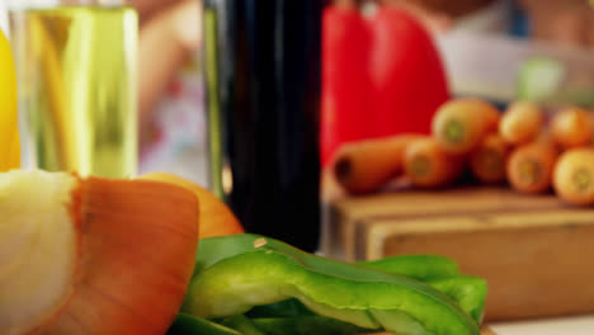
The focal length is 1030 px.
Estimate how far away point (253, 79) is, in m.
0.43
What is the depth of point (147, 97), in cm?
81.2
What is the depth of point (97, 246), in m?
0.23
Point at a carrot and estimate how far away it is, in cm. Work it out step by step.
Location: (369, 163)
Edge pixels: (336, 179), (419, 137)
Size in the image = √((419 - 336)² + (179 - 137)²) = 93 px
True size ≈ 4.5 cm
Distance = focal length · true size / size in the image = 1030 · 4.5 / 93 = 49.8 cm
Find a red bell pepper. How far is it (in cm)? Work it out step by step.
Location: (377, 76)
Edge pixels: (326, 165), (395, 8)
Size in the image = √((395 - 326)² + (165 - 8)²) = 171 px
True size ≈ 10.5 cm
Distance = focal length · true size / size in the image = 1030 · 10.5 / 171 = 63.2 cm
